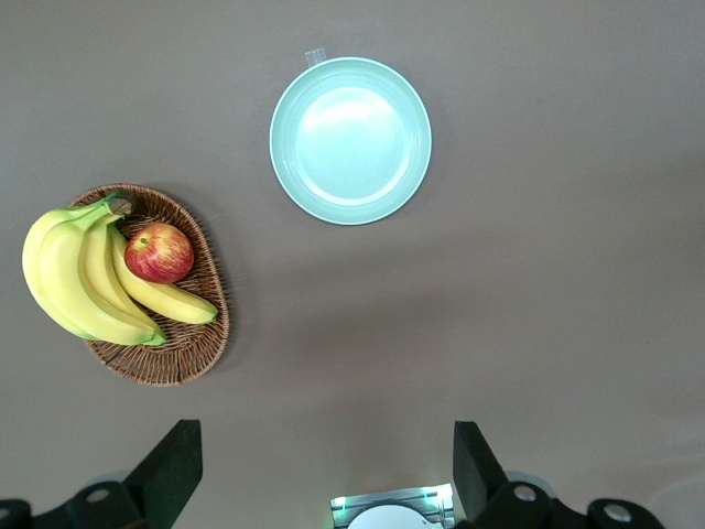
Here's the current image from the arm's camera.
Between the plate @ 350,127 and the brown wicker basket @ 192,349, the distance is 371 mm.
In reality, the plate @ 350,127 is 196 mm wide.
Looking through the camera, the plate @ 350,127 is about 532 mm away.
